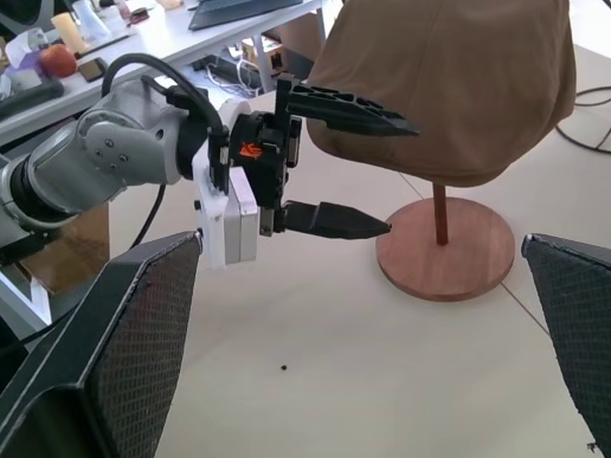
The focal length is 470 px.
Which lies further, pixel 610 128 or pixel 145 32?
pixel 145 32

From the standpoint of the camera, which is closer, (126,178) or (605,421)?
(605,421)

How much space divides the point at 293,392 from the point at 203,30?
109.7 cm

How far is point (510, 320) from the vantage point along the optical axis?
43.0 cm

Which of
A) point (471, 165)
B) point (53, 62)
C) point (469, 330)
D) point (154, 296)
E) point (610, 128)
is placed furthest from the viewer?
point (53, 62)

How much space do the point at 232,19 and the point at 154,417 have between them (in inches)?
51.00

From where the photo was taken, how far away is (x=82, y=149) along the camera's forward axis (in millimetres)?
322

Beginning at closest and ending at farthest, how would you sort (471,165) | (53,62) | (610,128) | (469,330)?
(471,165) < (469,330) < (610,128) < (53,62)

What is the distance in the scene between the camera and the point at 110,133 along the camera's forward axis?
30.7 cm

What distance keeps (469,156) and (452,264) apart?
199 millimetres

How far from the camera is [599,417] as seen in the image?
0.081m

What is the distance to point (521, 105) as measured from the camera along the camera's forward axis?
0.313m

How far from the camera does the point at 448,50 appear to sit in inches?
12.24

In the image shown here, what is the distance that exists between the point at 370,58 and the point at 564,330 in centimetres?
28.0

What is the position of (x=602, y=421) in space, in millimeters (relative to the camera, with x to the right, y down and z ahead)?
(50, 33, 80)

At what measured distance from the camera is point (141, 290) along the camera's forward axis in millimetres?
71

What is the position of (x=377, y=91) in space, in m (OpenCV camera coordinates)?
(0.049, -0.093, 0.315)

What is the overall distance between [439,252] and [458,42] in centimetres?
23.7

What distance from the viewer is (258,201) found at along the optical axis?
1.032ft

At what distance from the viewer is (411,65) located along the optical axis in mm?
313

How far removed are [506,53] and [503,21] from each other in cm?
2.5

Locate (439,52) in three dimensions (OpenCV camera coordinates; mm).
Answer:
(90, -119, 311)

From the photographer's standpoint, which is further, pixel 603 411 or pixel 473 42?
pixel 473 42
